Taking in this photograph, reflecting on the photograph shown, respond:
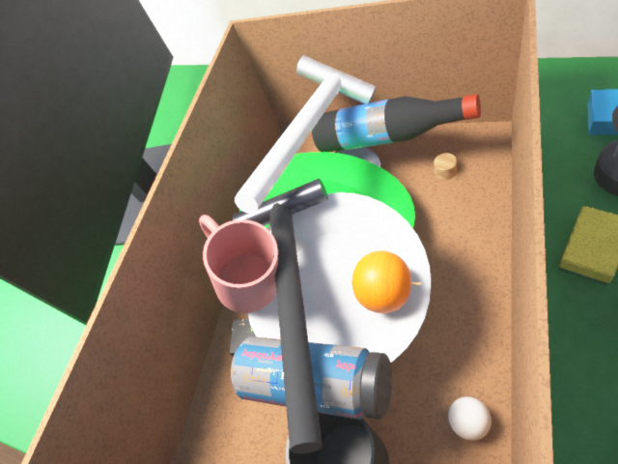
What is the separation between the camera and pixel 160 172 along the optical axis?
53.1 cm

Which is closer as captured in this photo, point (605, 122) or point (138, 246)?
point (138, 246)

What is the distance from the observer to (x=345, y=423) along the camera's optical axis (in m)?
0.523

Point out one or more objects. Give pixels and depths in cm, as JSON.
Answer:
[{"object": "cylinder", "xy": [445, 166], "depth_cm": 66.2}, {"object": "jar", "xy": [333, 372], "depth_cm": 40.0}]

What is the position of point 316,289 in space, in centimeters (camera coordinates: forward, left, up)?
(51.6, -0.8, -6.5)

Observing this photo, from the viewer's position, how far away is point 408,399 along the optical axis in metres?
0.533

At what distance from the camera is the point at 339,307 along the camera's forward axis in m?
0.503

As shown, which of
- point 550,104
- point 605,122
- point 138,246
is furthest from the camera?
point 550,104

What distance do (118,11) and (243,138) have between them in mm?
317

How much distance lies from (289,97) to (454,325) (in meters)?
0.446

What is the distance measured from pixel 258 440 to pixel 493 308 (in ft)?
1.077

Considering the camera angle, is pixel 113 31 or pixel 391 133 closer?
pixel 391 133

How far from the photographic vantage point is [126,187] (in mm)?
736

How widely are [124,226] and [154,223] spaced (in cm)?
32.1

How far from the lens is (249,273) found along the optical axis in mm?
518

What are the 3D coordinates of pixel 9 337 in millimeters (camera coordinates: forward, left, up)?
(753, 492, -174)

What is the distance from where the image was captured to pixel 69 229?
23.93 inches

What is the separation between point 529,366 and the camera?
1.194 feet
